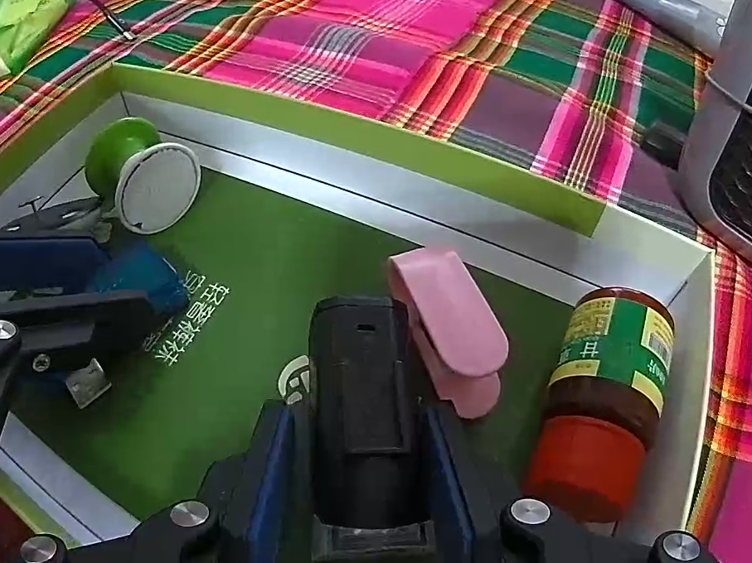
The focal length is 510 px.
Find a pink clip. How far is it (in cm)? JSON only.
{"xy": [460, 339], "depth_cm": 12.0}
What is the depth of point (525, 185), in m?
0.142
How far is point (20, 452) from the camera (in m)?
0.125
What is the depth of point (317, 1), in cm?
28.8
